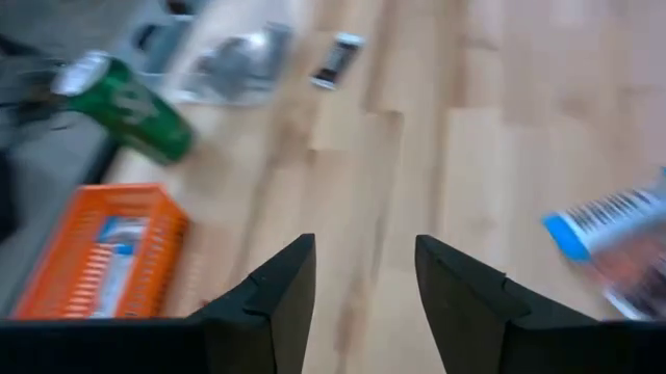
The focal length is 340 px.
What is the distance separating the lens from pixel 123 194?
323 mm

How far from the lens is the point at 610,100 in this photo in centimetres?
26.5

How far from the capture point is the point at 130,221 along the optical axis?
0.338 meters

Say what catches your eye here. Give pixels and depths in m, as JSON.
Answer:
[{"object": "tabletop", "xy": [500, 136], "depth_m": 0.280}]

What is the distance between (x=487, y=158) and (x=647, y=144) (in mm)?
107

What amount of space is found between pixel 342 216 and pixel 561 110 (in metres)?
0.200

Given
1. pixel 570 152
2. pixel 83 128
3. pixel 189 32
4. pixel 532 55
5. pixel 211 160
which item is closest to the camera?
pixel 570 152

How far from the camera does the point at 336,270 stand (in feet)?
0.896

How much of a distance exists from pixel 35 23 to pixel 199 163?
390.5cm

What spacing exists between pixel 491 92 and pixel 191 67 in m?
0.389

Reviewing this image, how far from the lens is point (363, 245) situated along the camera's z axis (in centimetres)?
27.6

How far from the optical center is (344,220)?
0.291 metres

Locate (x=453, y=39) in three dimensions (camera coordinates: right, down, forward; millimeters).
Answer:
(120, -155, 345)

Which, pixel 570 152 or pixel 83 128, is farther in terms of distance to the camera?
pixel 83 128

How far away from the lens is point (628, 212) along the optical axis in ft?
0.698

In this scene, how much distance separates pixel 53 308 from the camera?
0.304 m

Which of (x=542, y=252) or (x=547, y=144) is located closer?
(x=542, y=252)

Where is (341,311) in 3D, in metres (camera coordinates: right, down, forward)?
(0.004, 0.093, 0.257)
